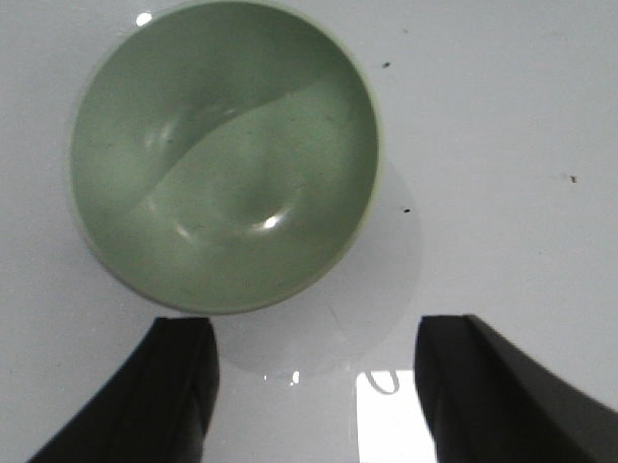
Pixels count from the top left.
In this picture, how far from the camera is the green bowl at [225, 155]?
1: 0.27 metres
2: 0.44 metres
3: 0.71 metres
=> 1
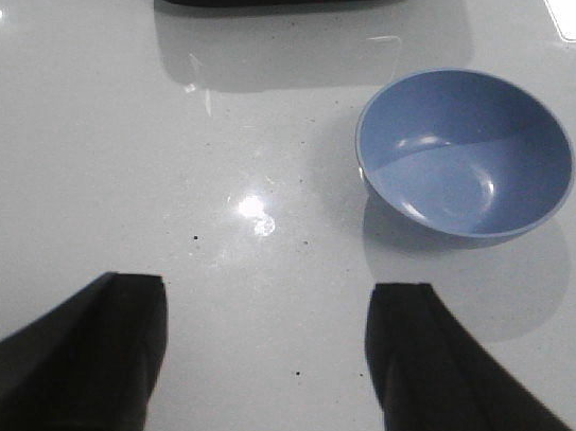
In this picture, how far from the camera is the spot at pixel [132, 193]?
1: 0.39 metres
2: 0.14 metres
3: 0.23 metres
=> 1
